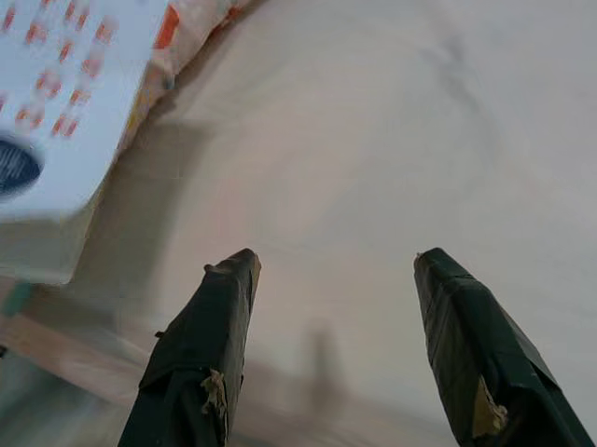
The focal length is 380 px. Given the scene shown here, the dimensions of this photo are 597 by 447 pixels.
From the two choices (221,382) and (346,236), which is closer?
(221,382)

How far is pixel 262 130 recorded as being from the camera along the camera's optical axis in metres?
0.294

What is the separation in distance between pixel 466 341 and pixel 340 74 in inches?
12.17

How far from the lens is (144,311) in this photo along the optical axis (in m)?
0.219

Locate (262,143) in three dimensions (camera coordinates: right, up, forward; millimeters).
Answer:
(-27, 57, 285)

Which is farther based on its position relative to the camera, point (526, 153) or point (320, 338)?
point (526, 153)

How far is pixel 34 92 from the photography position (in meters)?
0.153

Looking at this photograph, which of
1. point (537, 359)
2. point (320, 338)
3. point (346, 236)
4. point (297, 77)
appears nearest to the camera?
point (537, 359)

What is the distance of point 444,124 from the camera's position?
0.293 meters

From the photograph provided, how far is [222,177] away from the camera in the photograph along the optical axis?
0.266 metres

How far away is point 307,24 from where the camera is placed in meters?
0.398

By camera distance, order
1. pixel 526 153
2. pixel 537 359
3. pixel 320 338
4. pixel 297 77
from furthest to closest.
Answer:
pixel 297 77, pixel 526 153, pixel 320 338, pixel 537 359

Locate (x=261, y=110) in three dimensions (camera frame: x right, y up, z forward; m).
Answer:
(-0.030, 0.090, 0.310)

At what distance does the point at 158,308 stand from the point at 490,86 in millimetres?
308

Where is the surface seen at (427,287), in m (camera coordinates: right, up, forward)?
(0.031, -0.016, 0.093)

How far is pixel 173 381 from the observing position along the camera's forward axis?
6.3cm

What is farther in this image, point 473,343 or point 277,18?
point 277,18

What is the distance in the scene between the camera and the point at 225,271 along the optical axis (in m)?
0.088

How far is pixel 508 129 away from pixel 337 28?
0.667ft

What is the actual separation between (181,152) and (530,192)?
0.246m

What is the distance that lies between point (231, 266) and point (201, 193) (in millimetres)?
179

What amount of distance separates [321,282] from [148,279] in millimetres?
103

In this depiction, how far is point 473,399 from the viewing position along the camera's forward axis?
68mm
